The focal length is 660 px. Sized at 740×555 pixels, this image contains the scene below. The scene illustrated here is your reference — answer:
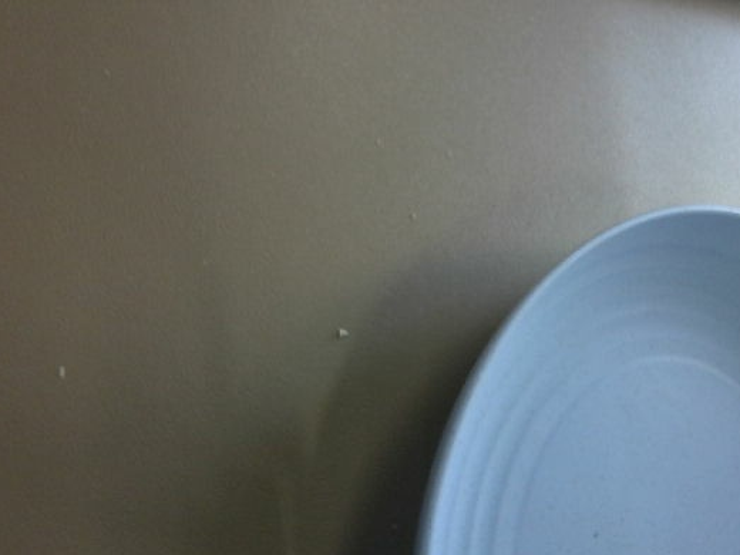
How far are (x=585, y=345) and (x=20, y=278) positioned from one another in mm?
150

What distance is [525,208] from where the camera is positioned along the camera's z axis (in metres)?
0.20

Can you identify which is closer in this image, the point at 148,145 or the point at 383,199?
the point at 148,145

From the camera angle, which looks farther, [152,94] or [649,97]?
[649,97]

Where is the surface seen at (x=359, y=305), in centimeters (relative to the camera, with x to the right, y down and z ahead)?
(-0.3, 0.7, 17.7)

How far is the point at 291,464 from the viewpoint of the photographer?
0.16 meters

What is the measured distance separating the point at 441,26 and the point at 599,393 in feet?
0.40

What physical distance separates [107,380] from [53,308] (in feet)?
0.07

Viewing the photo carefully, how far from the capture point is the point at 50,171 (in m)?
0.15

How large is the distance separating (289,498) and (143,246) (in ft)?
0.23

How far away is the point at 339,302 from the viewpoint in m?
0.17

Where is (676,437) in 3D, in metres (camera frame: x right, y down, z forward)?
(0.100, 0.052, 0.211)

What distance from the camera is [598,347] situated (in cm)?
20.0

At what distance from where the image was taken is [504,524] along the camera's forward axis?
17.9 centimetres

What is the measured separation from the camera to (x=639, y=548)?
0.650ft

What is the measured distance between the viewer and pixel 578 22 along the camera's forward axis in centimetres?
22.2

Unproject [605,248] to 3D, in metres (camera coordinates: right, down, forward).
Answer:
(0.067, -0.008, 0.186)

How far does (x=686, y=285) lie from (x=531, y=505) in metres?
0.09

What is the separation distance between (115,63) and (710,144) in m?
0.20

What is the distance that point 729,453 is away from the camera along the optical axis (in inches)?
8.66

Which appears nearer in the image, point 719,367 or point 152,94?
point 152,94

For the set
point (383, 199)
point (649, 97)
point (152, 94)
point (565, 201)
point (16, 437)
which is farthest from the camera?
point (649, 97)

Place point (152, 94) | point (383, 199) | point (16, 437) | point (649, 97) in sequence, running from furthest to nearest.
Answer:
point (649, 97) > point (383, 199) > point (152, 94) > point (16, 437)
